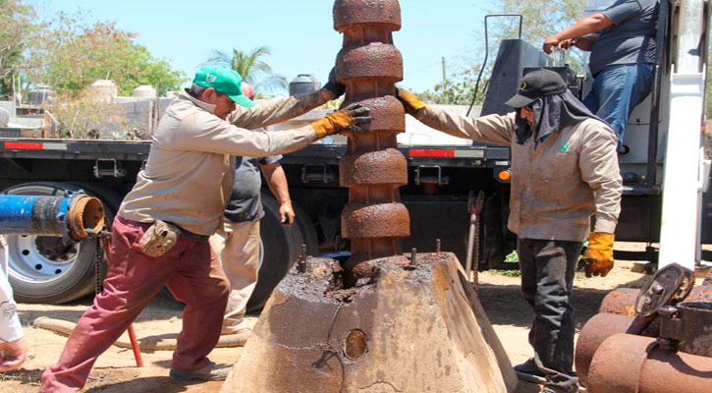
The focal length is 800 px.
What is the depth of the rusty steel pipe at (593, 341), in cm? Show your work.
Edge pixels: (633, 316), (583, 385)
True span ≈ 40.9 cm
Span in pixels = √((633 - 583)² + (385 - 316)²) = 85 px
Depth = focal length · true span / span in pixels = 800 · 40.9 / 85 = 384.9 cm
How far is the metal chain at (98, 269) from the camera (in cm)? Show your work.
Edge pixels: (99, 236), (98, 294)
True span ≈ 37.4 cm
Span in pixels = √((99 - 98)² + (294 - 236)²) = 58 px
Depth = focal length · true span / span in pixels = 800 · 37.4 / 58 = 515.9 cm
